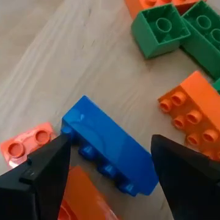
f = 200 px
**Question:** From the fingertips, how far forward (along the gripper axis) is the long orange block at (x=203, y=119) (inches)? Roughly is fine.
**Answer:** 1

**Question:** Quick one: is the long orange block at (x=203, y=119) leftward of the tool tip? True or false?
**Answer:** false

